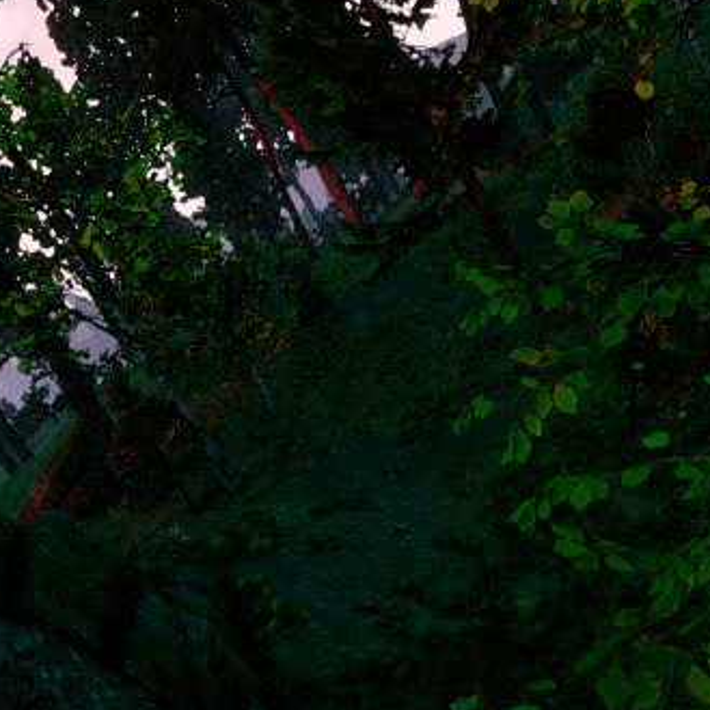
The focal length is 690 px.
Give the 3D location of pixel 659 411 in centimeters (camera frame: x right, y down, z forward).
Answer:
(625, 124, 1469)

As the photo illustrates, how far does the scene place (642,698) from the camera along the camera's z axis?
2051 millimetres

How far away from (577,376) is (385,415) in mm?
19802

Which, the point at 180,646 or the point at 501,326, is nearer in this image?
the point at 180,646

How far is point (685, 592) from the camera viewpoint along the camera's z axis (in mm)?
8472

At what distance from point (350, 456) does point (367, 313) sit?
14.3 m

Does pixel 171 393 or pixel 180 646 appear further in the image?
pixel 171 393

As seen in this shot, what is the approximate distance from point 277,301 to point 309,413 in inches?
646

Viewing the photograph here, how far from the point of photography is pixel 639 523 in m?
11.0

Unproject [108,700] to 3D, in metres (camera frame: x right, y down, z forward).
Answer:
(-2.26, 3.18, 5.93)

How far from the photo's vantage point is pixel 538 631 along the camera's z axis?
8438 millimetres

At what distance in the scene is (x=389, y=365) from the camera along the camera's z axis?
27140 millimetres

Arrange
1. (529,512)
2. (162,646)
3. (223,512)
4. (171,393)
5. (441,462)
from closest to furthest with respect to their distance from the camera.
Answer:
1. (529,512)
2. (162,646)
3. (223,512)
4. (441,462)
5. (171,393)

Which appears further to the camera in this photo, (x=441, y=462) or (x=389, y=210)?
(x=389, y=210)

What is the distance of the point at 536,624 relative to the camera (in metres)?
8.46

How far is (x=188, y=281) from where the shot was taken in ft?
54.2

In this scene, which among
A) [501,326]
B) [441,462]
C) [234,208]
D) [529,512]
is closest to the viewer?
[529,512]

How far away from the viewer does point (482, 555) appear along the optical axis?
1292 cm

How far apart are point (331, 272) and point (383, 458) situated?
2235 cm

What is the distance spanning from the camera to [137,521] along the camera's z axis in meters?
20.6

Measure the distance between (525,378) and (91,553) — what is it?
6.44 meters

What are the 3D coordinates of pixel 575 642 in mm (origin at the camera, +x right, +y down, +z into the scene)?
(2650, 3513, 8270)

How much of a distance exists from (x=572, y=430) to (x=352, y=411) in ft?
34.5
